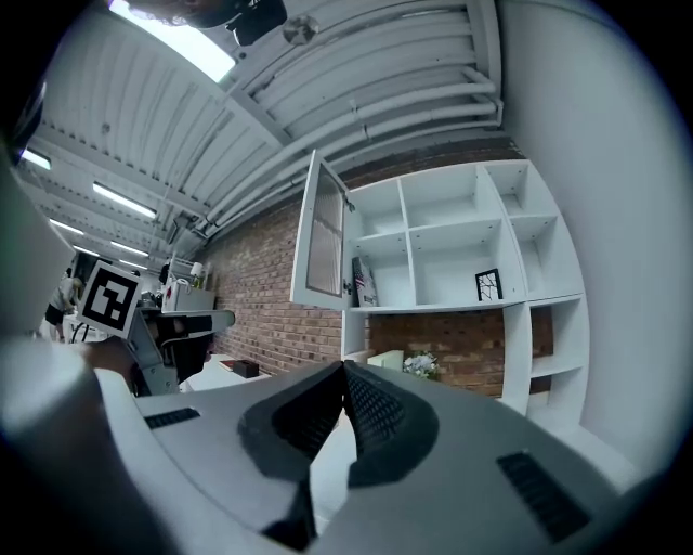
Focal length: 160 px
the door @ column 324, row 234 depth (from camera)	23.2 inches
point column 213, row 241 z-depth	99.4 inches
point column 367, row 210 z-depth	37.8 inches
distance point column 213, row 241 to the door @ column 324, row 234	123.0 inches
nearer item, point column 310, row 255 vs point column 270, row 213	point column 310, row 255
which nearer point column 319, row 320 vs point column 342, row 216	point column 342, row 216
